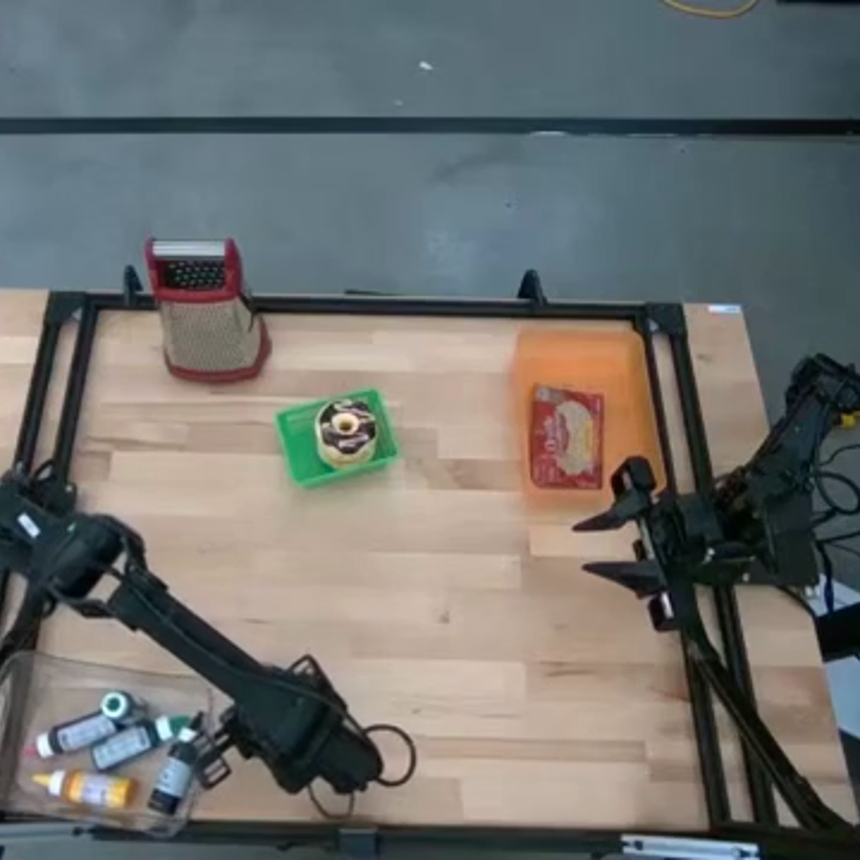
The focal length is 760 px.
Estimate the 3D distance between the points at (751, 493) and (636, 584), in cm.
15.2
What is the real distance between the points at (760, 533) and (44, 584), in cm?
71.6
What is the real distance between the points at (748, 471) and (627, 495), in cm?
15.0
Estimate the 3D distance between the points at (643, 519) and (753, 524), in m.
0.110
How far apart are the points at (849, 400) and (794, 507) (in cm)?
24.9
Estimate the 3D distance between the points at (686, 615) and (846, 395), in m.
0.376
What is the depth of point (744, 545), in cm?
82.7
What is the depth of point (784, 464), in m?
0.876
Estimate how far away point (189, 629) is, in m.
0.687
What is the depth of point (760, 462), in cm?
87.4
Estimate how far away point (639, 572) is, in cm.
80.6
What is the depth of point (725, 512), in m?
0.844
